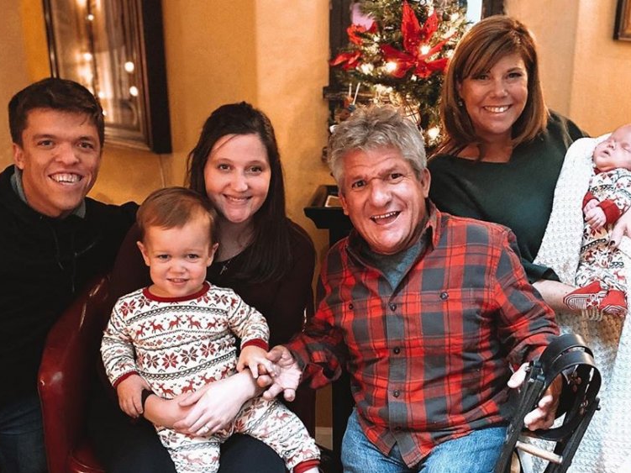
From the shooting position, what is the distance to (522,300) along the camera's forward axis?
1.41 meters

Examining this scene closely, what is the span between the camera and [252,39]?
2.18 meters

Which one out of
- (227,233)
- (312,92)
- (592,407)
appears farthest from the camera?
(312,92)

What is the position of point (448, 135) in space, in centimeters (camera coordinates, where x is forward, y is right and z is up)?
(173, 37, 28)

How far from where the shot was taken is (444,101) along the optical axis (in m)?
1.67

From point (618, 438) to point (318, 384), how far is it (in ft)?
2.57

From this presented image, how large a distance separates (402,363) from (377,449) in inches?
9.4

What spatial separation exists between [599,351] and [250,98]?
141cm

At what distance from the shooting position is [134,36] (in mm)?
2501

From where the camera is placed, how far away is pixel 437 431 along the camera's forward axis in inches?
56.9

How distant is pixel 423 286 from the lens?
4.70 ft

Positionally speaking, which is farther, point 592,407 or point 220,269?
point 220,269

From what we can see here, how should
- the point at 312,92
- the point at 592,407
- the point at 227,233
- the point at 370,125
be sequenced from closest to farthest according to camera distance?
the point at 592,407, the point at 370,125, the point at 227,233, the point at 312,92

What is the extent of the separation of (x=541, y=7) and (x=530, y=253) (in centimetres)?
103

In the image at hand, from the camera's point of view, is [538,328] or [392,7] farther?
[392,7]

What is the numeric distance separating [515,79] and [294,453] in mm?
1076

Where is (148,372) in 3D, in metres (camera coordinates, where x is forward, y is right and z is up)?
(1.49, -0.40, -0.33)

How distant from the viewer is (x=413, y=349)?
1.43m

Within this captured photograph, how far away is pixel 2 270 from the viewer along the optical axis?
1571mm

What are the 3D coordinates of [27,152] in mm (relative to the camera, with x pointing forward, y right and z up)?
(1594, -751, 219)

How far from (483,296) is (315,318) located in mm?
425

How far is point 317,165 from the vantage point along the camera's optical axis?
2.32m

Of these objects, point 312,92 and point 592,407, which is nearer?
point 592,407
